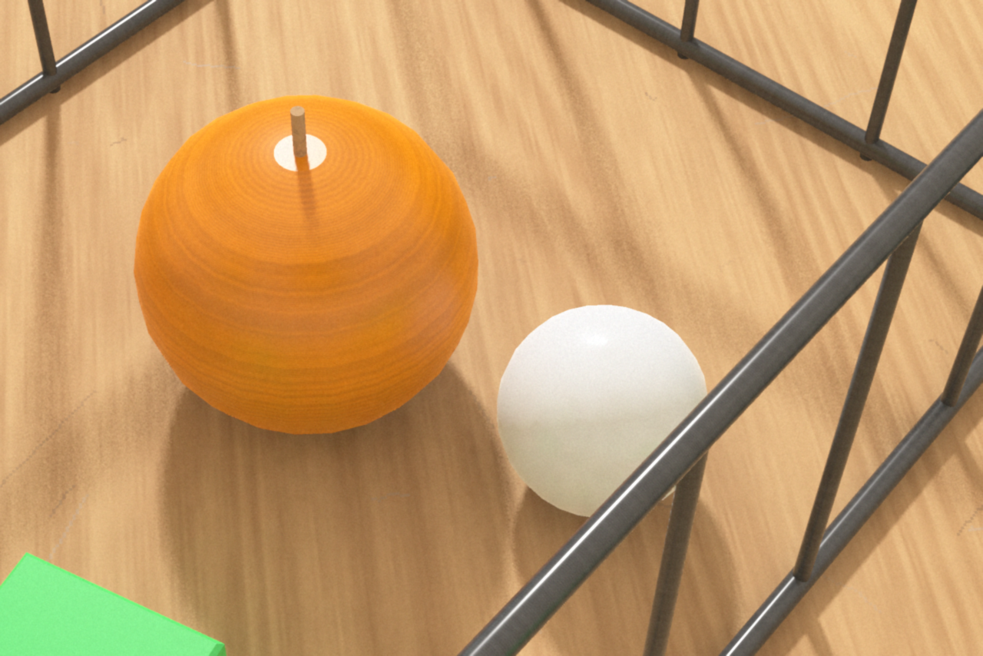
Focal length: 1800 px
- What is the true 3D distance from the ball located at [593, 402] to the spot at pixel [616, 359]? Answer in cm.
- Straight line: 0.9 centimeters.
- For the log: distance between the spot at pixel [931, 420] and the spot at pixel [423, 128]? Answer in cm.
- That's roughly 13.3 centimeters.
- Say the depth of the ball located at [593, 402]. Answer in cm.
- Around 31.9 centimeters.
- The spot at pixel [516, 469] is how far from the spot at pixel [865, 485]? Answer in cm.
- Straight line: 6.9 centimeters.
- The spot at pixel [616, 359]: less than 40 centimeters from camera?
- yes
